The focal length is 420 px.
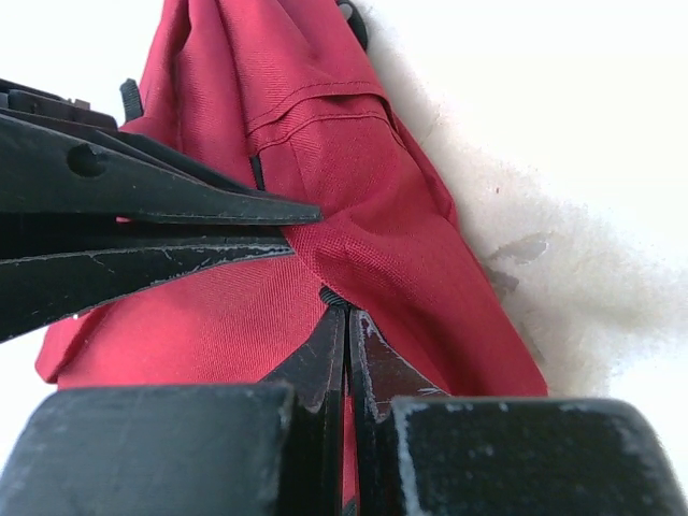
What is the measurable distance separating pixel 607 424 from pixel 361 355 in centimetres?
6.8

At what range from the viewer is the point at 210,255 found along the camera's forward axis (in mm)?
133

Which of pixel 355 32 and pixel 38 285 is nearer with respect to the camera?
pixel 38 285

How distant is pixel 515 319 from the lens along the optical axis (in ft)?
0.776

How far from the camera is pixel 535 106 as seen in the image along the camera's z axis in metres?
0.223

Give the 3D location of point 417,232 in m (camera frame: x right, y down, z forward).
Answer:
(0.029, -0.014, 0.187)

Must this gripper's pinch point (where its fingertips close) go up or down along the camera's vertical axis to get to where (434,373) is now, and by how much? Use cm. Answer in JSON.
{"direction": "down", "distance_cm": 2.6}

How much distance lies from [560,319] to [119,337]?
24.5cm

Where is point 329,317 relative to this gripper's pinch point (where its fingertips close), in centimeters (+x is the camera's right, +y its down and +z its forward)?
(-0.6, -0.2, -2.1)

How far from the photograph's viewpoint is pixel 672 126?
0.608 ft

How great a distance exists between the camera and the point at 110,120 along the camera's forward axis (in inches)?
6.09

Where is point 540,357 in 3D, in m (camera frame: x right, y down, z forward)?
(0.102, 0.050, 0.229)

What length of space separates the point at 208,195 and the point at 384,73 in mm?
203

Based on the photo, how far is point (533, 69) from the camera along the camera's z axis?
223mm

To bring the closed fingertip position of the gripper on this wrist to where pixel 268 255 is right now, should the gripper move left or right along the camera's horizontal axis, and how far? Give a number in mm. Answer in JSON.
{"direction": "left", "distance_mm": 28}

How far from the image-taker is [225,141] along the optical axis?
7.34 inches

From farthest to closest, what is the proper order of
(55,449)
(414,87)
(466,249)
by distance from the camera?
(414,87)
(466,249)
(55,449)

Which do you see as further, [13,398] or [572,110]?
[13,398]

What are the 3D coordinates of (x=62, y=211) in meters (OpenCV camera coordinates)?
(-0.069, -0.013, 0.100)

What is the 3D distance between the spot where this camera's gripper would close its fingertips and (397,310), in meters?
0.023

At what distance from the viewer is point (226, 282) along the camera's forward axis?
20.0 cm

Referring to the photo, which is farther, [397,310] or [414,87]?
[414,87]

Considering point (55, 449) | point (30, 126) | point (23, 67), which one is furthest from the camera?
point (23, 67)

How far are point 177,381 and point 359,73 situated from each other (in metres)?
0.179

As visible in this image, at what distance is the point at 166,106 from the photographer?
0.643 feet

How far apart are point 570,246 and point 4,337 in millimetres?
227

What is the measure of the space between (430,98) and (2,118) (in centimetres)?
22.7
